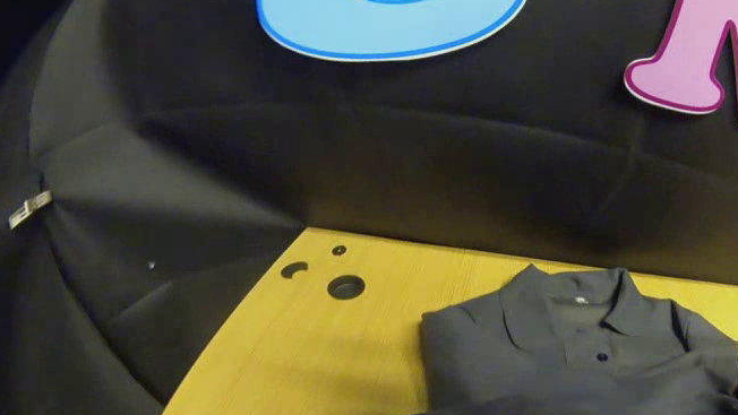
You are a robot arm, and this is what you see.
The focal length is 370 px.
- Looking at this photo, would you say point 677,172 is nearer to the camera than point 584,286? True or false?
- True.
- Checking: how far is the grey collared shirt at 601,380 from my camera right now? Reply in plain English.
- From the lens, the grey collared shirt at 601,380 is about 11.5 inches away.
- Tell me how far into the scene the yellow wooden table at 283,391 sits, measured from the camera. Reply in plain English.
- The distance between the lens and the yellow wooden table at 283,391 is 13.8 inches.
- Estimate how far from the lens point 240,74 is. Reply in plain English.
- The camera's distance to point 240,74 comes out to 17.4 inches.
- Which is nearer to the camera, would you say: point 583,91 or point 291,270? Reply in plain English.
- Of the two, point 583,91 and point 291,270, the one nearest the camera is point 583,91.
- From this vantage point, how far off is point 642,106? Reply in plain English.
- From the lens, point 642,106 is about 11.3 inches away.
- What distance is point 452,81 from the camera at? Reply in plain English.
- The camera's distance to point 452,81 comes out to 14.1 inches.
